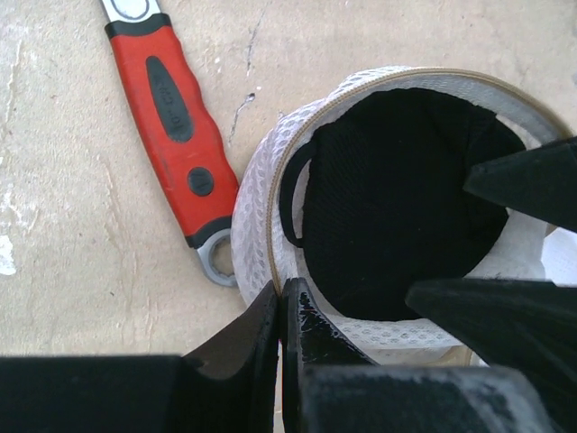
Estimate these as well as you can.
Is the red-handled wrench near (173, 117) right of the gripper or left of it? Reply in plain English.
The lateral correction needed for the red-handled wrench near (173, 117) is to the left.

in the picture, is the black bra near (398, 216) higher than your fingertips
Yes.

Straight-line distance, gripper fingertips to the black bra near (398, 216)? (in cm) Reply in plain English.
Distance from the claw tips to the black bra near (398, 216) is estimated at 6.5 centimetres.

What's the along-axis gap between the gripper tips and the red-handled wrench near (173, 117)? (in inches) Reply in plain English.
In the gripper's forward direction, the gap from the tips to the red-handled wrench near (173, 117) measures 2.9 inches.

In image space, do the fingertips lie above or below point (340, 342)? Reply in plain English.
The fingertips appear above point (340, 342) in the photo.

